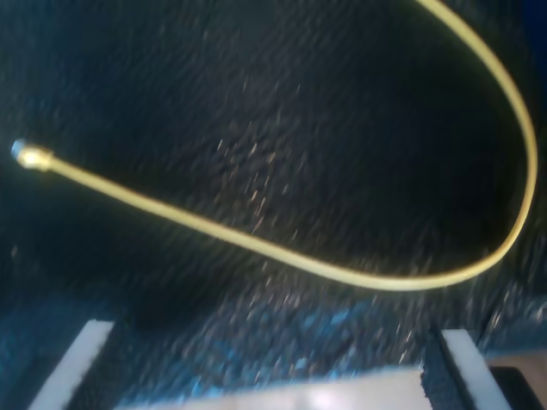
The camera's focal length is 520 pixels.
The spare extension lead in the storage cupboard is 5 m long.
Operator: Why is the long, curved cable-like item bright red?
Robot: It isn't red; it's yellow.
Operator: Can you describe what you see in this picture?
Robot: A thin yellow cable or tube with a fitting at one end curves across a dark, textured surface, with two pale-topped gripper fingers at the bottom edge.
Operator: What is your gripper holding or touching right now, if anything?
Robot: Nothing that I can see.
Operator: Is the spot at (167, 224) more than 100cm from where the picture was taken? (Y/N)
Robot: N
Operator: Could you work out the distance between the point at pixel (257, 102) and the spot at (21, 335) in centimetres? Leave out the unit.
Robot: 26.8
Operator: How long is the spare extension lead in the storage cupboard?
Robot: The spare extension lead is 5 m long.
